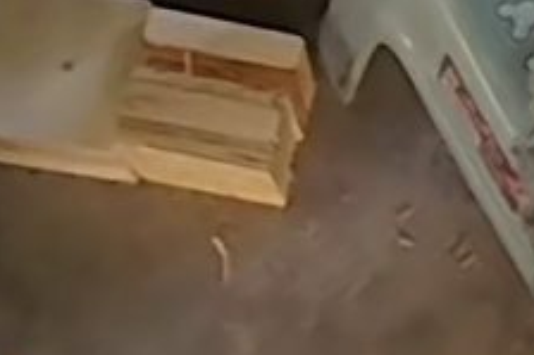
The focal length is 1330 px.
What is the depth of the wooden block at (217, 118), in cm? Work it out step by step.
Opposite edges: (123, 88), (306, 125)
Real span: about 11.1 cm
Apparent span = sqrt((306 - 123)^2 + (125 - 88)^2) = 187 px
Distance = focal length * real span / apparent span = 1330 * 11.1 / 187 = 78.9 cm
